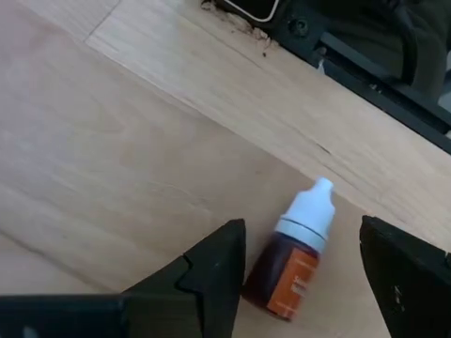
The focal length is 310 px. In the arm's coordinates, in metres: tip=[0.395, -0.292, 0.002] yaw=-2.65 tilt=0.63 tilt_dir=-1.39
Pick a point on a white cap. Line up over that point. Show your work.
White cap: pixel (303, 224)
Going straight down, the gripper lands at: (300, 225)
Error right in the picture ≈ 0.000 m
Error up in the picture ≈ -0.001 m
Picture right, in the arm's axes = (cos(yaw), sin(yaw)) = (cos(-2.65), sin(-2.65)) = (-0.882, -0.472)
Picture up, in the arm's axes = (-sin(yaw), cos(yaw)) = (0.472, -0.882)
Move = error right * picture right + error up * picture up = 0.000 * (-0.882, -0.472) + (-0.001) * (0.472, -0.882) = (0.000, 0.001) m
New position = tip + move = (0.395, -0.292) + (0.000, 0.001) = (0.395, -0.291) m
Length of the move = sqrt(0.000^2 + 0.001^2) = 0.001 m
Already lined up (within 0.02 m)? 0.001 < 0.02, so yes
